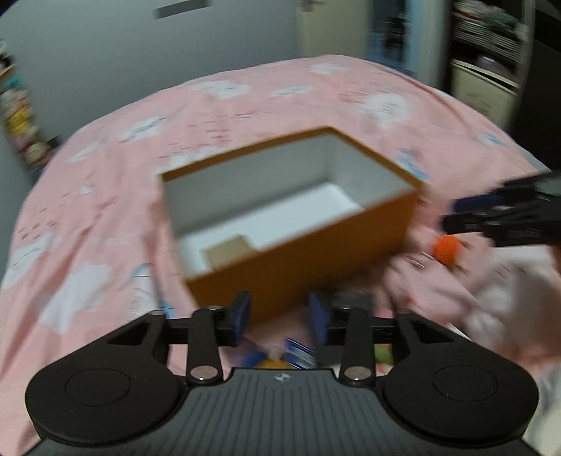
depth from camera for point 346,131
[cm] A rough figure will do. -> 51 cm.
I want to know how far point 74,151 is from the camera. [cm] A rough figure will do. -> 75 cm.
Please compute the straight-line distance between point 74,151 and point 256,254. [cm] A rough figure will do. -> 102 cm.
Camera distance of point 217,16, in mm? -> 1458 mm.
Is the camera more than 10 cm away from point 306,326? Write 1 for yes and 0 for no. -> 1
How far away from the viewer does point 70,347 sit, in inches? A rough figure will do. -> 8 in.
